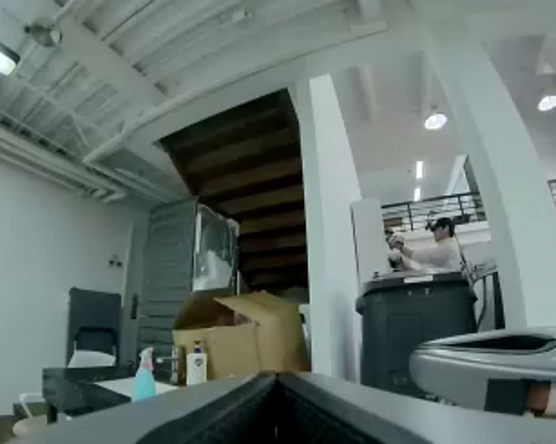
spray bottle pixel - (142, 376)
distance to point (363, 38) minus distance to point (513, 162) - 52 cm
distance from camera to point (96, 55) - 148 cm
